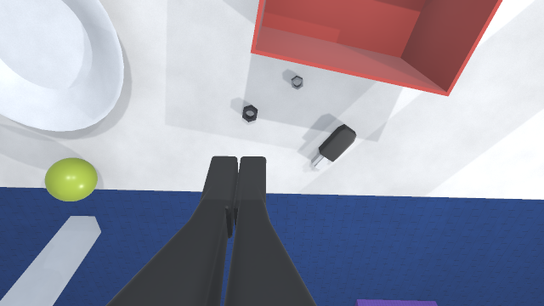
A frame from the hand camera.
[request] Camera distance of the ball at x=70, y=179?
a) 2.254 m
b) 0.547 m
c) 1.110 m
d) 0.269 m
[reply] d)
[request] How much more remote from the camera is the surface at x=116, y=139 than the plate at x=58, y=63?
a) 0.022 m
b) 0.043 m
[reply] b)
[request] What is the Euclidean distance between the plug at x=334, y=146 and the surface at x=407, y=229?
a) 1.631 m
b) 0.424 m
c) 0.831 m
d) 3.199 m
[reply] a)
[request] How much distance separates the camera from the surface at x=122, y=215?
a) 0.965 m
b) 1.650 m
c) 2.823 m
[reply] b)
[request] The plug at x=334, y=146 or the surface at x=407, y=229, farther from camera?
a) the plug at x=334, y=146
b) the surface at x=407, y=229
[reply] b)
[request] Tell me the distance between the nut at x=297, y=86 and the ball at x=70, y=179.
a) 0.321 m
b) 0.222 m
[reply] b)
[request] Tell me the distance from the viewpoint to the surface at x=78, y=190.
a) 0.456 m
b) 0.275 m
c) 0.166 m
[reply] b)
